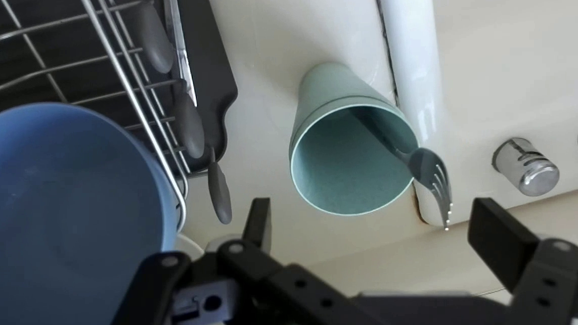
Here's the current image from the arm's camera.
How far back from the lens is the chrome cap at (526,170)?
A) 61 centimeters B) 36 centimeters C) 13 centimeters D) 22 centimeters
B

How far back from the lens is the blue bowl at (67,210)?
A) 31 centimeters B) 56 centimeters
A

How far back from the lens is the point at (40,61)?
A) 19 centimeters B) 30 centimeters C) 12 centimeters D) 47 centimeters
B

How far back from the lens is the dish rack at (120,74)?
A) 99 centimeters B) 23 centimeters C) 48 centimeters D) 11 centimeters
B

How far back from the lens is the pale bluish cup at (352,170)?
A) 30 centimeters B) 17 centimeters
A

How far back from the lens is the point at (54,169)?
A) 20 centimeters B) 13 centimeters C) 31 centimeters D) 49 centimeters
C

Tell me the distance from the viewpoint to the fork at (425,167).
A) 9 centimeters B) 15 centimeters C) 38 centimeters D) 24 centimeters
D

